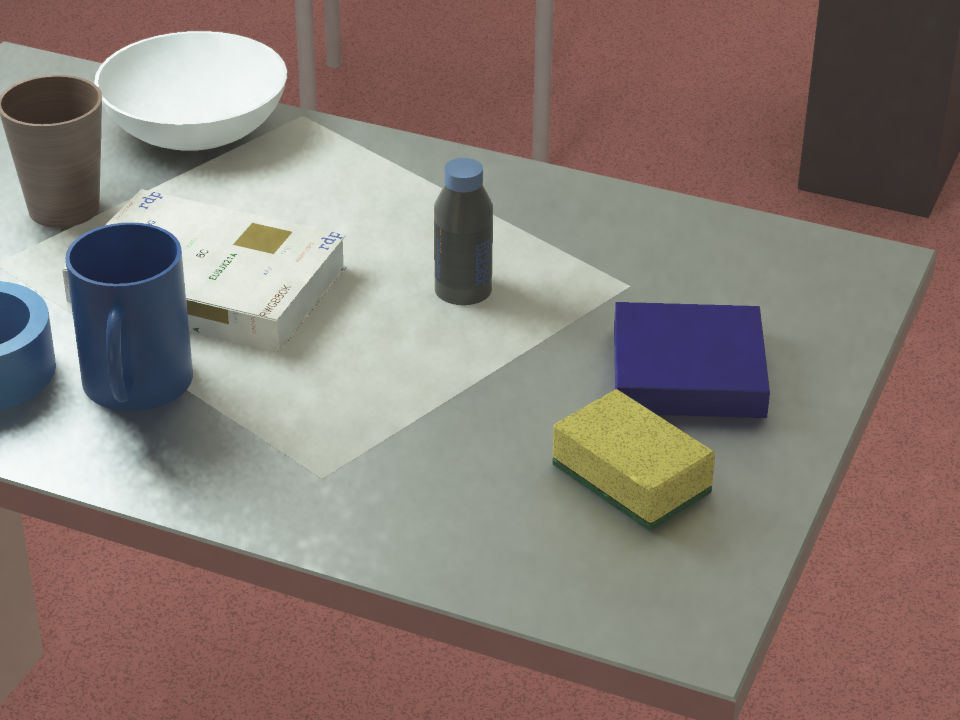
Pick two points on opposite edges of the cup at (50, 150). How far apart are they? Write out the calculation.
True span ≈ 12.6 cm
Edge pixels: (50, 226), (51, 75)
Apparent span = sqrt((51 - 50)^2 + (226 - 75)^2) = 151 px
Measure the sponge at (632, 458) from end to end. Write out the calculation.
True span ≈ 10.8 cm
Edge pixels: (569, 416), (696, 501)
Apparent span = sqrt((696 - 569)^2 + (501 - 416)^2) = 153 px
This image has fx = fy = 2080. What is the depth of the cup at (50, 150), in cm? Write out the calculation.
Distance = focal length * true span / apparent span = 2080 * 12.6 / 151 = 173.6 cm
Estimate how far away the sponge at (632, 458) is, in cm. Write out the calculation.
Distance = focal length * true span / apparent span = 2080 * 10.8 / 153 = 146.8 cm
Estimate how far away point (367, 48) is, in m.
3.826
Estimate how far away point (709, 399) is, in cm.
154.0
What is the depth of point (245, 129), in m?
1.819
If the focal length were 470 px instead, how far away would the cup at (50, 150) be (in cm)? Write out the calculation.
Distance = focal length * true span / apparent span = 470 * 12.6 / 151 = 39.2 cm
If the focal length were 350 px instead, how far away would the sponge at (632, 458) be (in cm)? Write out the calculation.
Distance = focal length * true span / apparent span = 350 * 10.8 / 153 = 24.7 cm
